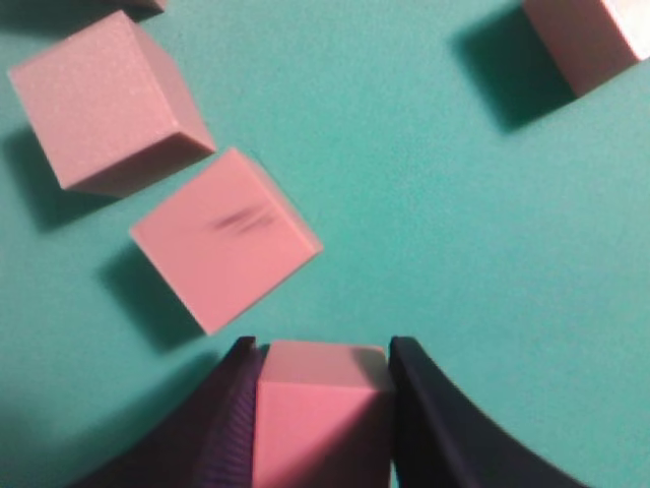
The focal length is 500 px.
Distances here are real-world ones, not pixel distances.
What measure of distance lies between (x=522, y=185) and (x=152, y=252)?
95 mm

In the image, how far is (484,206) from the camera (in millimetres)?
134

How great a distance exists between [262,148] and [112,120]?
41 millimetres

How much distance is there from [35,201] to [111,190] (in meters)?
0.032

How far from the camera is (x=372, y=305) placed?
0.136 metres

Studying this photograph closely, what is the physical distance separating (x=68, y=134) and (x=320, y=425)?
0.273ft

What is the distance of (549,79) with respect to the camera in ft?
0.437

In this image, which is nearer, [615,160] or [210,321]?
[210,321]

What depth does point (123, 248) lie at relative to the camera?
0.461ft

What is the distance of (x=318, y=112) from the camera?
0.138 m

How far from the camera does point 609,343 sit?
0.132 meters

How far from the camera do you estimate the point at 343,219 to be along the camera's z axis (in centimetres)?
13.7

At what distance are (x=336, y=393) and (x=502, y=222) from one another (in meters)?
0.066

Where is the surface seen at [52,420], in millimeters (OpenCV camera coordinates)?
(-77, 55, 141)

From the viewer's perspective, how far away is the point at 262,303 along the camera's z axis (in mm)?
138

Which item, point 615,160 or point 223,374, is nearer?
point 223,374

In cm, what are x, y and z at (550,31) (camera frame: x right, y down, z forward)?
(5.7, -5.0, 12.8)

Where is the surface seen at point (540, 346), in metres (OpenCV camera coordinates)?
(0.057, 0.032, 0.133)

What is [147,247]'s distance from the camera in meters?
0.111

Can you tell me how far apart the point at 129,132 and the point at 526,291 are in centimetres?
10.6
